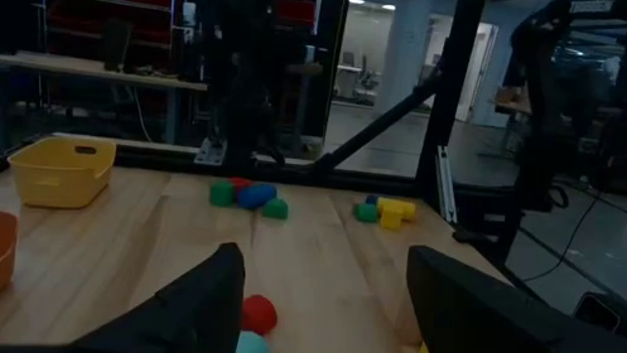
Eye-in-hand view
Give the depth of the point at (481,19) relative to the camera.
74.4 cm
Looking at this photo, what's the depth of the point at (66,56)?
334.3 cm
Out of the point at (234,312) and the point at (244,238), which is closer in?
The point at (234,312)
Between the point at (324,92) and the point at (66,56), how far is it?
218.5 cm
what depth is the point at (264,291) at
41.7 cm
distance camera the point at (283,339)
35.1 cm
